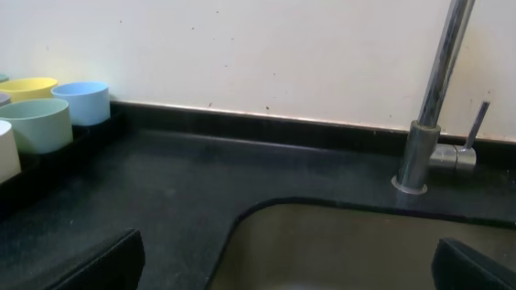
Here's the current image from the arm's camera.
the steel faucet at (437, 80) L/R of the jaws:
right
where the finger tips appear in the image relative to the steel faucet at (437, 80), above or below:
below
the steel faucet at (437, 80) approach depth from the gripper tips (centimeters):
27.5
